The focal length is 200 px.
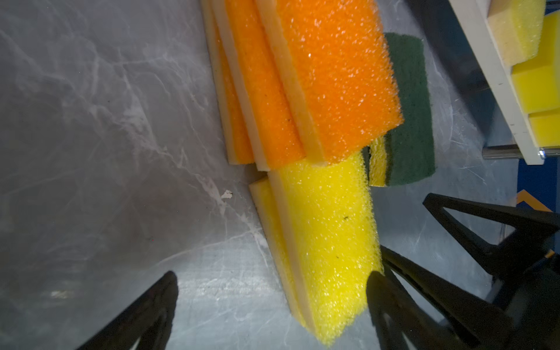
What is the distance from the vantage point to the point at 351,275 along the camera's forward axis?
0.446 ft

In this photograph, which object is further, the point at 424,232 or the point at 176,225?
the point at 424,232

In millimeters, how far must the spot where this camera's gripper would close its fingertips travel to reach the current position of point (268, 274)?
68

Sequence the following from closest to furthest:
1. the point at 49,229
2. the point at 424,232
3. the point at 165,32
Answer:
1. the point at 49,229
2. the point at 165,32
3. the point at 424,232

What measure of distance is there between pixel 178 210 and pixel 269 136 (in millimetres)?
73

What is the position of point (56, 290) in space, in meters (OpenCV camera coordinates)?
(-0.110, 0.057, 0.100)

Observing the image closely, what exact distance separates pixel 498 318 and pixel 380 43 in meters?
0.154

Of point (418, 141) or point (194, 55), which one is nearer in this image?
point (194, 55)

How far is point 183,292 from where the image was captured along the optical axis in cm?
12.7

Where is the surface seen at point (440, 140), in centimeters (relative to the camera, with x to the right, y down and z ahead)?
(24.8, -4.3, 29.0)

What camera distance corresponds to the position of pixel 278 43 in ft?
0.326

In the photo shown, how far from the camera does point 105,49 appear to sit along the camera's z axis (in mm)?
108

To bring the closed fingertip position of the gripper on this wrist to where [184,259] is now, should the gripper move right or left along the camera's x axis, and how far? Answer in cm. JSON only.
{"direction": "left", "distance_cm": 5.6}

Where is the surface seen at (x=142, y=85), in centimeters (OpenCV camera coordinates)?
(-7.7, -4.8, 11.6)

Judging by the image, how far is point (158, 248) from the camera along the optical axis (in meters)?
0.121

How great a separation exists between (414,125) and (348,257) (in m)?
0.113

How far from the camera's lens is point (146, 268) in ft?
0.387

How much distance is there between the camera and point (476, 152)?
356 mm

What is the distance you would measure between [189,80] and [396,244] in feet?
0.891

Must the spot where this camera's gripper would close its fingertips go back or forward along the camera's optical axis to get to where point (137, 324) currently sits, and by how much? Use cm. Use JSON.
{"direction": "back", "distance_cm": 2.8}

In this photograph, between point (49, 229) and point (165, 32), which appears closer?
point (49, 229)

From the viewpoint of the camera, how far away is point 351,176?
5.37 inches

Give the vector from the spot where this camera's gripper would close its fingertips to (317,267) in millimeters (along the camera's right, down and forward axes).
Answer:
(29, 6, 32)

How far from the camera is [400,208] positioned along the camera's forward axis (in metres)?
0.242

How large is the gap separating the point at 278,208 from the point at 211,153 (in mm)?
58

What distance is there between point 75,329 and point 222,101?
0.469 ft

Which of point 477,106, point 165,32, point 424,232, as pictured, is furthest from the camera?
point 477,106
